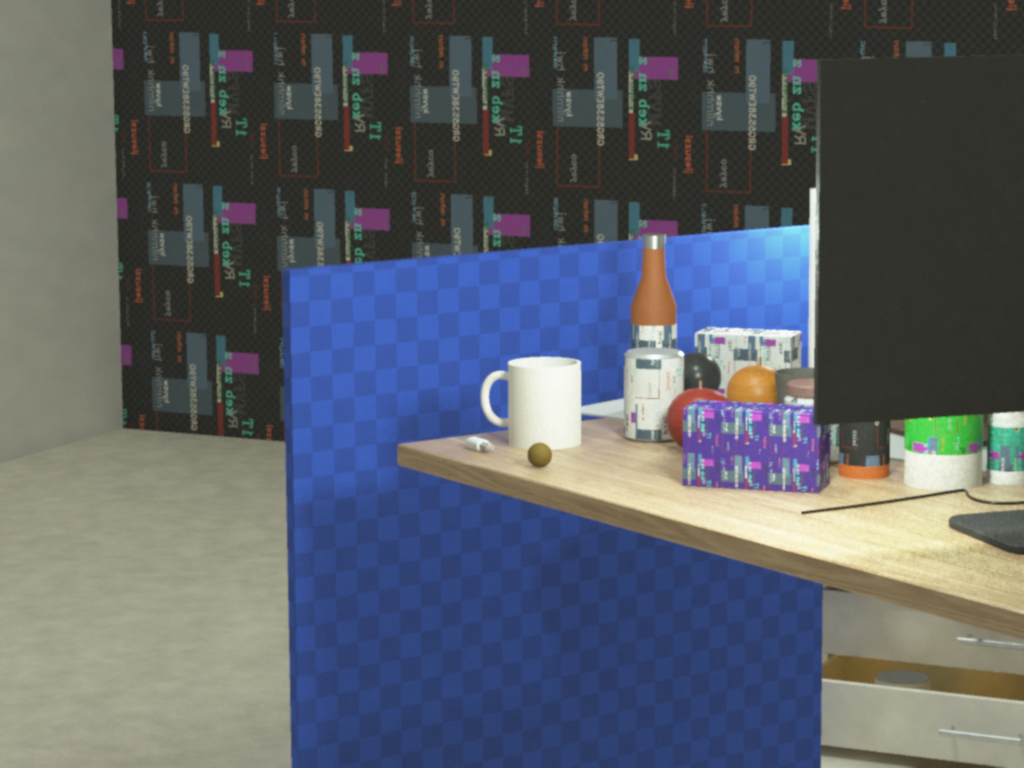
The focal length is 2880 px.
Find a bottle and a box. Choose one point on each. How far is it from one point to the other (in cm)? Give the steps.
Bottle: pixel (1005, 448), depth: about 327.3 cm
Box: pixel (755, 447), depth: about 324.9 cm
Difference across the image: about 28.6 cm
Depth difference = 327.3 - 324.9 = 2.4 cm
Distance = sqrt(difference across the image^2 + depth difference^2) = sqrt(28.6^2 + 2.4^2) = 28.7 cm
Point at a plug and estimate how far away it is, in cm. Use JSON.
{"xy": [479, 444], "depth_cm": 350.2}
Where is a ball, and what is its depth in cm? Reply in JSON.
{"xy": [539, 455], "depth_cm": 338.5}
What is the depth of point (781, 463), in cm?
324.2
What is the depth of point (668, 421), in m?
3.48
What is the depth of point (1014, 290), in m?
2.95
